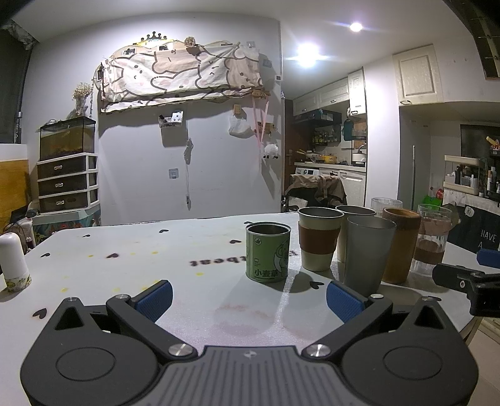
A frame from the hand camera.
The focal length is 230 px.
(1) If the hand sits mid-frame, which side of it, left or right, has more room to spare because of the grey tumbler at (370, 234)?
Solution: Left.
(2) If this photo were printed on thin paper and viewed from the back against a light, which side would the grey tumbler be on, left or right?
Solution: Left.
